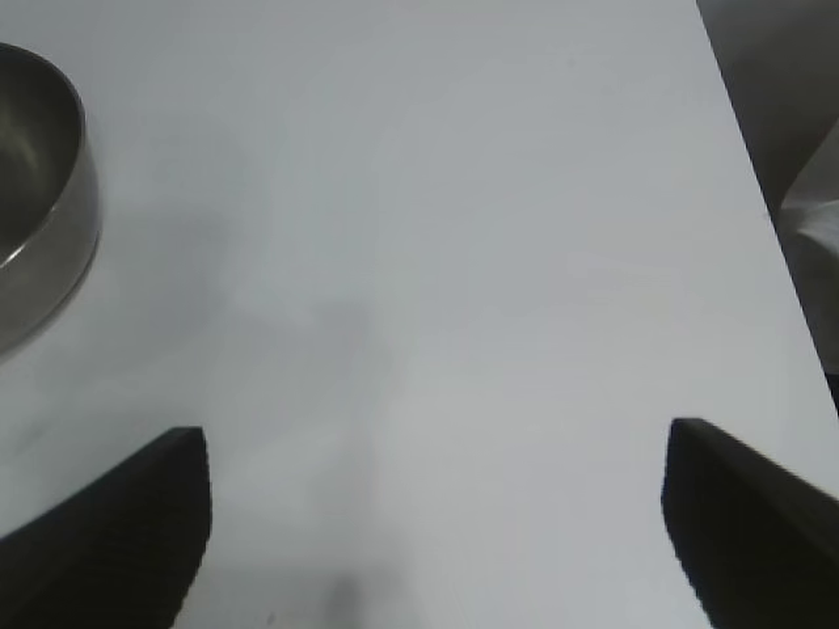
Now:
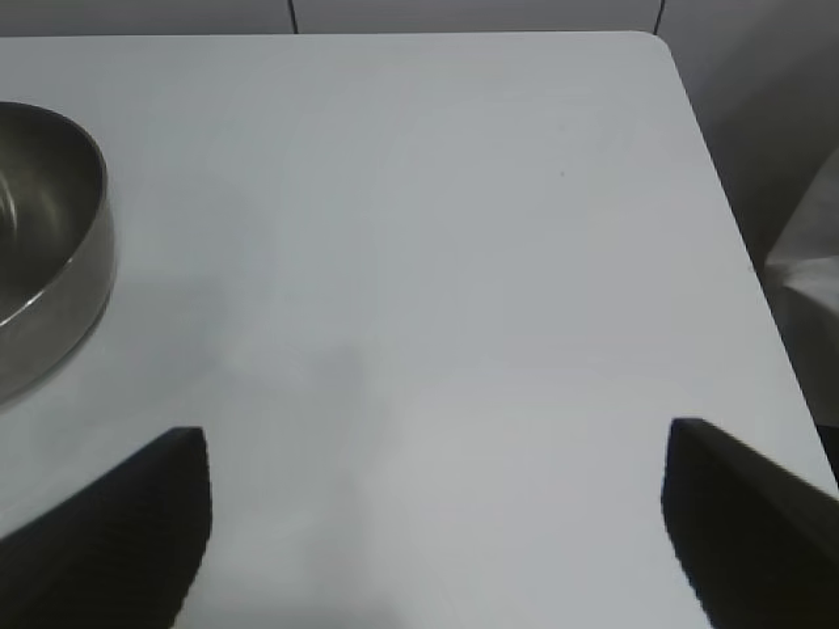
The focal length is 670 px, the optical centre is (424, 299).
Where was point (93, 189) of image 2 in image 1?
[76, 130]
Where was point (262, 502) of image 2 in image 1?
[262, 457]
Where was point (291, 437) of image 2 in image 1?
[290, 390]
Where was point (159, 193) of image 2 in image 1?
[148, 132]
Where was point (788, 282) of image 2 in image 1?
[803, 228]
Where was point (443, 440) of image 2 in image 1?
[446, 395]
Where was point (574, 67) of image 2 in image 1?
out of view
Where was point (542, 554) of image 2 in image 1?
[545, 510]
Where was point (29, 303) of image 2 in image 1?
[12, 256]
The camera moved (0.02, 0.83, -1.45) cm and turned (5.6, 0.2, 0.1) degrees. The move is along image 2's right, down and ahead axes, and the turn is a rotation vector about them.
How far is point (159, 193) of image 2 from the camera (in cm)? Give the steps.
In image 1: (148, 132)
Lens distortion: small
Corrected for the turn = (148, 132) rotated by (-5.6, -0.2, -0.1) degrees = (150, 200)
Disparity in x = 150 - 159 = -9 px, too small to triangulate
Depth by eye ≈ 47.9 cm
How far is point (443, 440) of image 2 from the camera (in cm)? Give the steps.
In image 1: (446, 395)
Lens distortion: small
Corrected for the turn = (446, 395) rotated by (-5.6, -0.2, -0.1) degrees = (444, 463)
Disparity in y = 463 - 440 = 23 px
Pixels from centre = 463 - 299 = 164 px
Depth = (focal length × move down - pixels from centre × move ahead) / disparity = (670 × 0.83 - 164 × (-1.45)) / 23 = (556.1 - (-237.8)) / 23 = 793.9 / 23 = 34.5 cm
